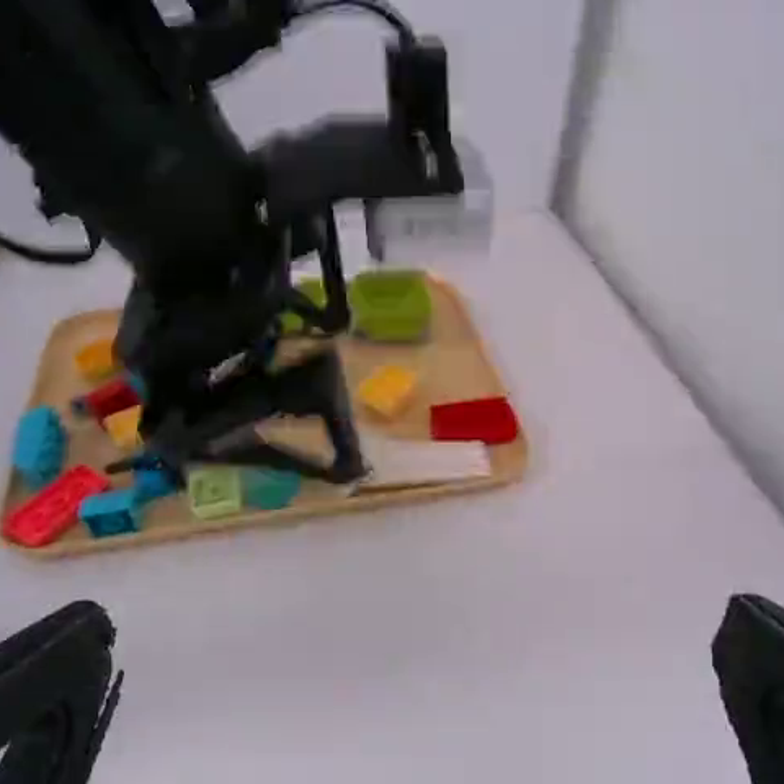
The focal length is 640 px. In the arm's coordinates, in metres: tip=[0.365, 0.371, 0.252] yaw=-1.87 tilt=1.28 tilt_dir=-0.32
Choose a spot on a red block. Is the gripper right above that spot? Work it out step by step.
Red block: at (474, 422)
Where the gripper would land: below the image
Offset right in the image: about 0.057 m
Offset up in the image: about 0.308 m
Image right, in the arm's axes = (cos(yaw), sin(yaw)) = (cos(-1.87), sin(-1.87)) = (-0.295, -0.956)
Image up, in the arm's axes = (-sin(yaw), cos(yaw)) = (0.956, -0.295)
Move = offset right * image right + offset up * image up = 0.057 * (-0.295, -0.956) + 0.308 * (0.956, -0.295) = (0.278, -0.145) m
New position = tip + move = (0.365, 0.371) + (0.278, -0.145) = (0.643, 0.226) m
Distance to move = sqrt(0.278^2 + (-0.145)^2) = 0.314 m
Lined up (within 0.02 m)? 0.314 >= 0.02, so no
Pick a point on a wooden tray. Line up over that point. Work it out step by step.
Wooden tray: at (252, 520)
Where the gripper would land: below the image
Offset right in the image: about -0.102 m
Offset up in the image: about 0.222 m
Image right, in the arm's axes = (cos(yaw), sin(yaw)) = (cos(-1.87), sin(-1.87)) = (-0.295, -0.956)
Image up, in the arm's axes = (-sin(yaw), cos(yaw)) = (0.956, -0.295)
Move = offset right * image right + offset up * image up = -0.102 * (-0.295, -0.956) + 0.222 * (0.956, -0.295) = (0.242, 0.032) m
New position = tip + move = (0.365, 0.371) + (0.242, 0.032) = (0.607, 0.403) m
Distance to move = sqrt(0.242^2 + 0.032^2) = 0.244 m
Lined up before moving (within 0.02 m)? 0.244 >= 0.02, so no
